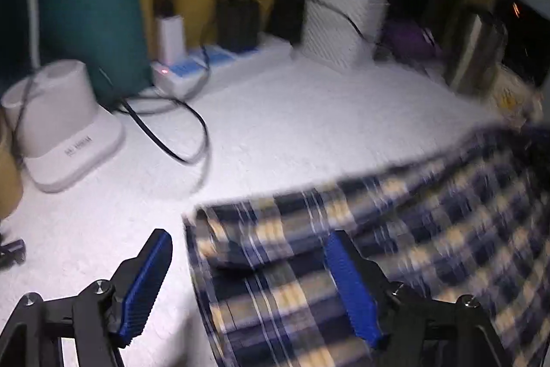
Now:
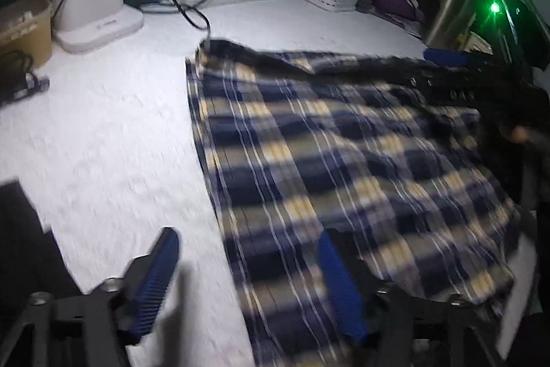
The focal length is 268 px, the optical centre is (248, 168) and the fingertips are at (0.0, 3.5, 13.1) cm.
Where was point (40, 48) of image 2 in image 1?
[6, 192]
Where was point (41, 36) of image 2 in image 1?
[4, 177]
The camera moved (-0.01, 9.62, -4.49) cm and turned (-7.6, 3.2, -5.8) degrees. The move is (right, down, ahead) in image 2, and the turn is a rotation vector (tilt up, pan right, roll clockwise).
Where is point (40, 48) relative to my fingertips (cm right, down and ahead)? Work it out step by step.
Same point in image 1: (6, 192)
Lens distortion: too large to triangulate
Depth: about 18.0 cm
Right of the camera: about -20.3 cm
Down from the camera: about -11.7 cm
From the fingertips = (right, down, depth) - fingertips = (-20.3, -11.7, 18.0) - (0.0, 3.5, 13.1) = (-20.3, -15.2, 4.9) cm
Would the fingertips close on that exact spot? no
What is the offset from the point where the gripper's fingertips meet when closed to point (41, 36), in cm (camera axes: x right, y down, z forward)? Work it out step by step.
Same point in image 1: (4, 177)
Lens distortion: too large to triangulate
Depth: about 17.4 cm
Right of the camera: about -19.8 cm
Down from the camera: about -12.7 cm
From the fingertips = (right, down, depth) - fingertips = (-19.8, -12.7, 17.4) - (0.0, 3.5, 13.1) = (-19.8, -16.2, 4.3) cm
Would the fingertips close on that exact spot? no
